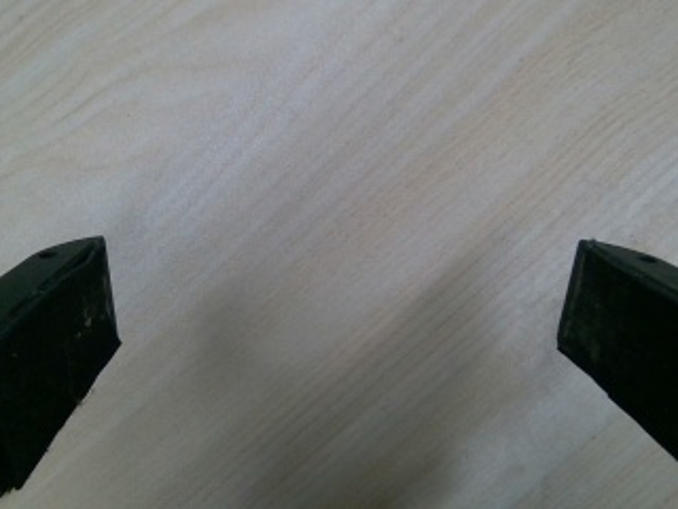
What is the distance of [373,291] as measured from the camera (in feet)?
0.408

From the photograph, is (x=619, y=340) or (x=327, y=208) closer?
(x=619, y=340)

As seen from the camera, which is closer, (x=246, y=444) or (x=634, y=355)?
(x=634, y=355)

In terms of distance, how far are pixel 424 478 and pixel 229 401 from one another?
54 mm

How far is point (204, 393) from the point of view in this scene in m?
0.119

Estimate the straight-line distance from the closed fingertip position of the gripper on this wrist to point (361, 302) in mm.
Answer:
13

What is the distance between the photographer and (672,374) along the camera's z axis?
7.4cm

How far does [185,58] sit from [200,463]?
0.113m

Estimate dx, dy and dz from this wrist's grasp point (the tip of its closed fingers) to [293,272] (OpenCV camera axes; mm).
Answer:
(-14, -2, 11)

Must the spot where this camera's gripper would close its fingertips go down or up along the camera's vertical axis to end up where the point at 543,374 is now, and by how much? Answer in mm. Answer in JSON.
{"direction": "down", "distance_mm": 25}

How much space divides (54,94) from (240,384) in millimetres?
100

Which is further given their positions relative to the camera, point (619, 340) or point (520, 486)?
point (520, 486)

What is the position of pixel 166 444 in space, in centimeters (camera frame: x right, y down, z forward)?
(-4.5, 5.0, 11.7)

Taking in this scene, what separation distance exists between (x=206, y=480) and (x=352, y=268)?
6.7 centimetres

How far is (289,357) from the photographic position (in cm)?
12.1

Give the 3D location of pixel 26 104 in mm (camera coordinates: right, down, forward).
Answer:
(-92, -44, 127)

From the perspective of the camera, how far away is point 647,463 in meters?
0.121

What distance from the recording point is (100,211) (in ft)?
0.407

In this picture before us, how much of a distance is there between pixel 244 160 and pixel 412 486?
0.097 metres

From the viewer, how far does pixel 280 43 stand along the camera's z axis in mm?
133

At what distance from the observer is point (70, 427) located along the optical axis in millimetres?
116

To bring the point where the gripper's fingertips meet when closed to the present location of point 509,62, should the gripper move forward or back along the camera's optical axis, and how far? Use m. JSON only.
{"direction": "forward", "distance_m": 0.022}

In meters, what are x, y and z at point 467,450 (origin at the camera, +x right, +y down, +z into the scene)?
(0.032, 0.050, 0.120)

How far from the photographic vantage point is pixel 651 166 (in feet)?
0.433

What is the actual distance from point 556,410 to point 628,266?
5.7 centimetres
